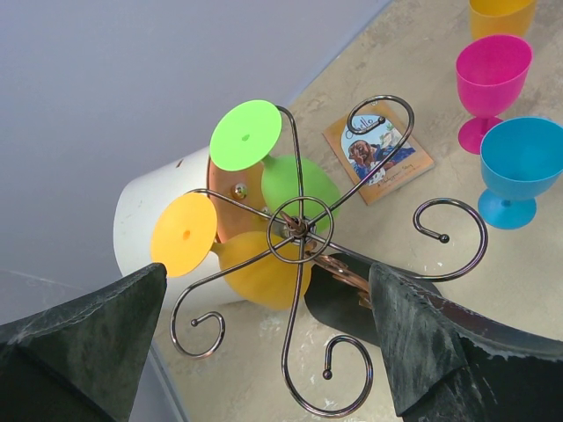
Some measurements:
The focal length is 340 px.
If the image is covered over from the bottom upward, is the pink plastic goblet @ x=493, y=65 hidden before the book @ x=361, y=153?
no
If the photo is rotated 90 degrees clockwise, which ends up farther right: the book @ x=361, y=153 or the pink plastic goblet @ x=493, y=65?
the pink plastic goblet
In a swap of the book @ x=361, y=153 and the pink plastic goblet @ x=493, y=65, is the pink plastic goblet @ x=493, y=65's trip across the image toward the right or left?
left
If I'm looking into the lens and want the book @ x=361, y=153 moved next to the pink plastic goblet @ x=493, y=65, do I move it to my right or left?
left
